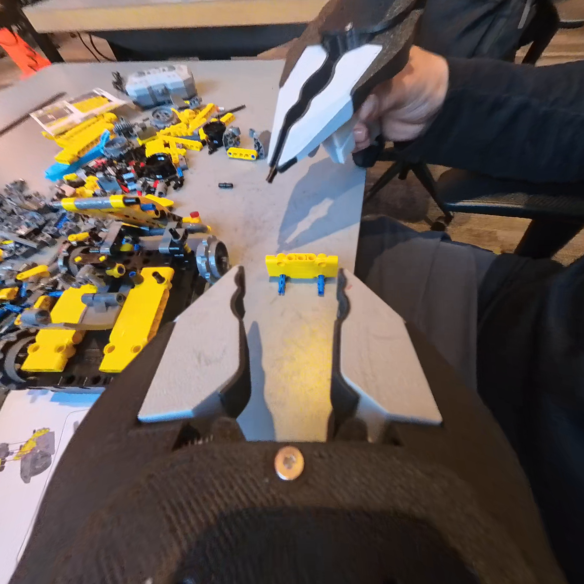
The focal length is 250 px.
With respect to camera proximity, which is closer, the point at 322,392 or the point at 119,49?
the point at 322,392

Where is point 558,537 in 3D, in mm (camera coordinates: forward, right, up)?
(146, 159, -147)

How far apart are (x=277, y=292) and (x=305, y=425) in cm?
10.0

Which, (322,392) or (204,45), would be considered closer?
(322,392)

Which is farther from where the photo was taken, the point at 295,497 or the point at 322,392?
the point at 322,392

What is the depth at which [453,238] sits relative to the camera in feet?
3.496

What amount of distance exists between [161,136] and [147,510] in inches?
16.59

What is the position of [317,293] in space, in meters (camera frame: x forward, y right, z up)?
(0.201, 0.021, -0.002)

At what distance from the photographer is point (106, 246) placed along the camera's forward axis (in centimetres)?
19.1

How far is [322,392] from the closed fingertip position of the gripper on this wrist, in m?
0.084

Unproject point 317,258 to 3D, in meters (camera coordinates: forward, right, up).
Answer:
(0.191, 0.020, 0.026)

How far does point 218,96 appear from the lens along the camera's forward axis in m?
0.416

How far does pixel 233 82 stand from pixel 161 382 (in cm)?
55.2

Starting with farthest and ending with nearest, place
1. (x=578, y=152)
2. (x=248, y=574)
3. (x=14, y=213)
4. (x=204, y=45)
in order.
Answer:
(x=204, y=45), (x=14, y=213), (x=578, y=152), (x=248, y=574)

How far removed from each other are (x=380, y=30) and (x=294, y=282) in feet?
0.606

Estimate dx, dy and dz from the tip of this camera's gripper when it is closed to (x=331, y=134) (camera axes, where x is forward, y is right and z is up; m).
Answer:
(0.023, 0.028, 0.098)

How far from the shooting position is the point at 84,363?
0.150 metres

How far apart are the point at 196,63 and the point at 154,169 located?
404 mm

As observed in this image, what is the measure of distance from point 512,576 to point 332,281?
17.7cm

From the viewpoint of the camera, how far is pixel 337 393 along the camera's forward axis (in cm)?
7.4

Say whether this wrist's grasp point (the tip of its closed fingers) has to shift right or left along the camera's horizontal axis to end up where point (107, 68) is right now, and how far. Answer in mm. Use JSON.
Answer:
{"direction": "left", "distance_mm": 403}

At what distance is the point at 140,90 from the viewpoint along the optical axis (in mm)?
384

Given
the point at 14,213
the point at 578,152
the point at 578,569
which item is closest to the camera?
the point at 578,569

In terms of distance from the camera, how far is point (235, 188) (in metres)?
0.282

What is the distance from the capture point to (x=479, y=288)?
278 millimetres

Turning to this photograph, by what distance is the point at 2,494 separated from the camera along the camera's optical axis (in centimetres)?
14.2

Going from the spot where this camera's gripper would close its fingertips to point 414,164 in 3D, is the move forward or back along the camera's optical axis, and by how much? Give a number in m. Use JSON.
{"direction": "forward", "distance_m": 0.911}
